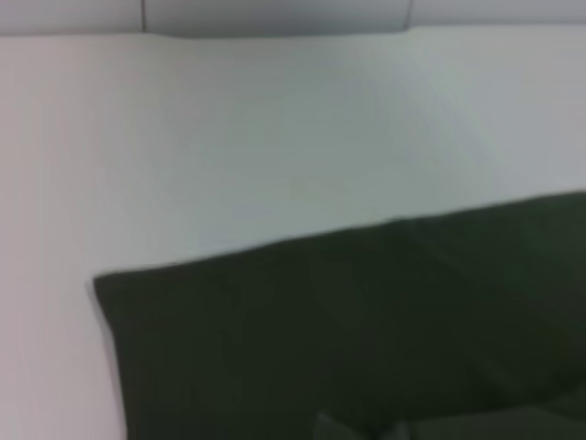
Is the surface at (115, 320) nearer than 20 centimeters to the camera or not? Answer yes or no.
no

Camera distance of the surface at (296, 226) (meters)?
0.440 meters

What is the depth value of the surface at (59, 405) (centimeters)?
30.7 centimeters

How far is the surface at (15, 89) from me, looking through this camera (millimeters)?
578 millimeters

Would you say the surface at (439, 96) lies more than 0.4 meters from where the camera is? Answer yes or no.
yes

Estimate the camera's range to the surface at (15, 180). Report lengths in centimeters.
46.0 centimeters

